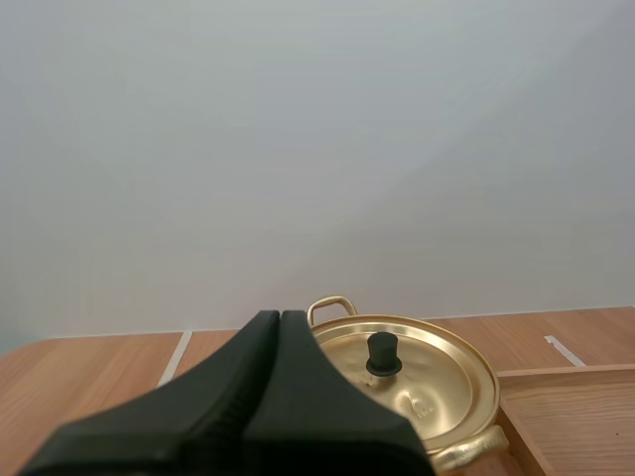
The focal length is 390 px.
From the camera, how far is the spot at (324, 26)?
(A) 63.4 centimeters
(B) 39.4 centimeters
B
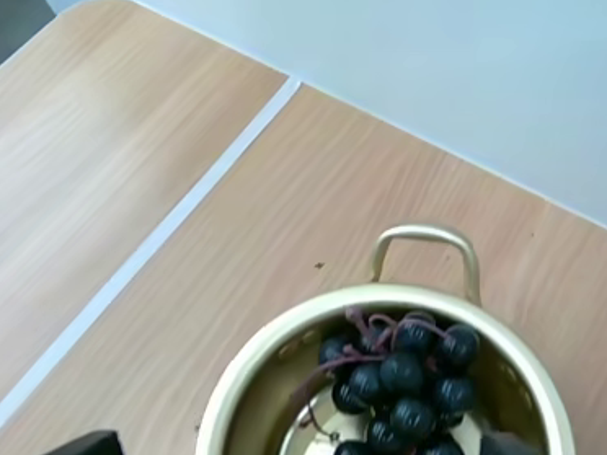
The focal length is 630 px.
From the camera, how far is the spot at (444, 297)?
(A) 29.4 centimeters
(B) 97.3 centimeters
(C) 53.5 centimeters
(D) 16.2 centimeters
A
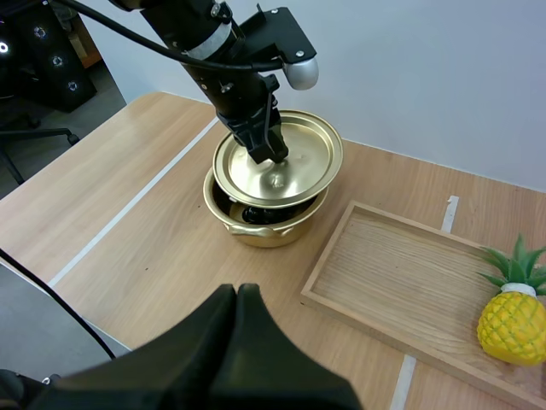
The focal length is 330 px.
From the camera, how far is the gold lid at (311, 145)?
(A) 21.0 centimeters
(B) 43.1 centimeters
B
